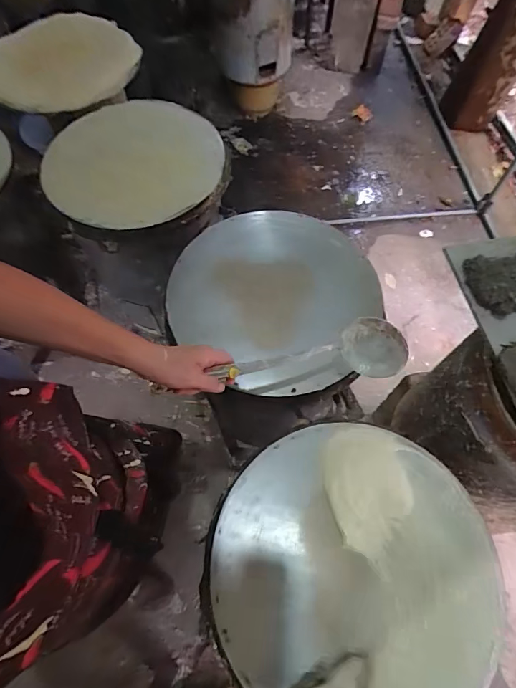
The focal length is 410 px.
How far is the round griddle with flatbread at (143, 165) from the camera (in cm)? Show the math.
Edge pixels: (40, 164), (225, 164)
Physical span ≈ 40.8 cm
Span in the image = 225 - 40 = 185 px
Depth = focal length × physical span / span in the image = 410 × 40.8 / 185 = 90.4 cm
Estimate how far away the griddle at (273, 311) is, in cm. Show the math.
Edge pixels: (165, 303), (383, 303)
Physical span ≈ 40.7 cm
Span in the image = 383 - 165 = 218 px
Depth = focal length × physical span / span in the image = 410 × 40.7 / 218 = 76.5 cm
